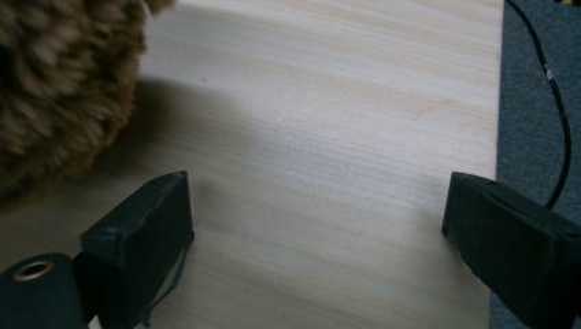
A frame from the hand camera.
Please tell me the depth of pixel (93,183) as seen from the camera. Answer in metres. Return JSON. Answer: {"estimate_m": 0.115}
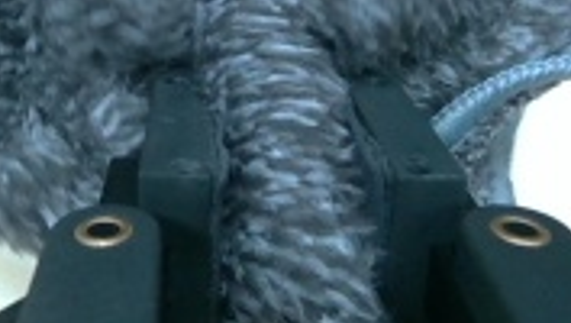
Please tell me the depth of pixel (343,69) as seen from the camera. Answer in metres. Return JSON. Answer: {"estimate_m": 0.110}
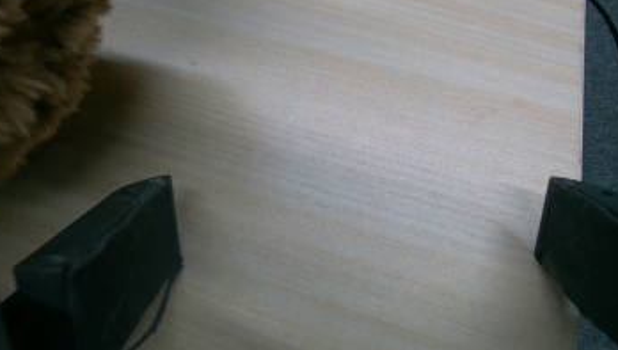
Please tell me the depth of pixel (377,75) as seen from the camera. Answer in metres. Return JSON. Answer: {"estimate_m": 0.124}
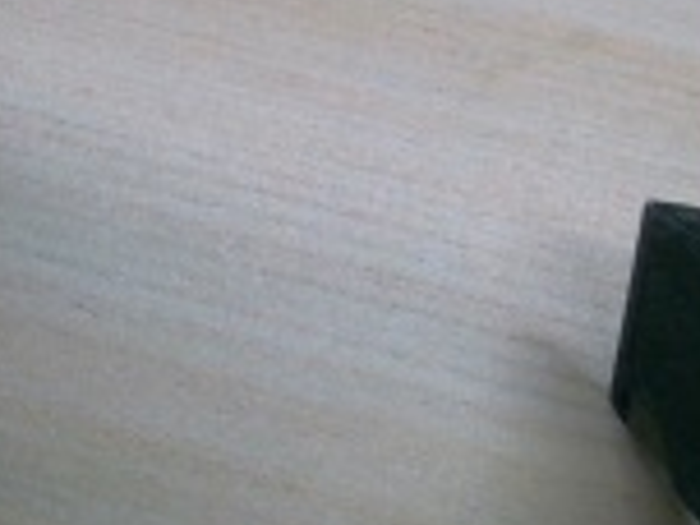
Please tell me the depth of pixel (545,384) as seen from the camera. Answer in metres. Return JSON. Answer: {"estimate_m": 0.110}
